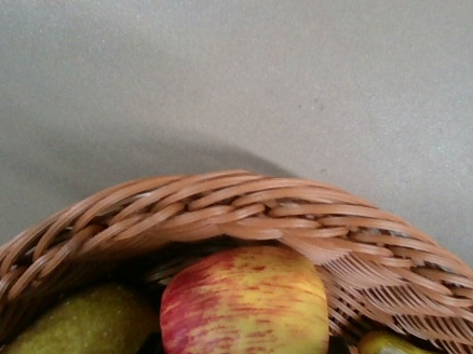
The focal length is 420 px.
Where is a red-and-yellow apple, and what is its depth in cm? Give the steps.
Pixel: (245, 343)
Opposite edges: (164, 348), (328, 341)
Span in the image = √((328 - 164)² + (348 - 341)²) = 164 px
True span ≈ 5.2 cm
Depth = focal length × true span / span in the image = 420 × 5.2 / 164 = 13.3 cm
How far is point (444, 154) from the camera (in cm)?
19.6
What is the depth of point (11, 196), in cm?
18.9
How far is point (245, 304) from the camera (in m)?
0.12
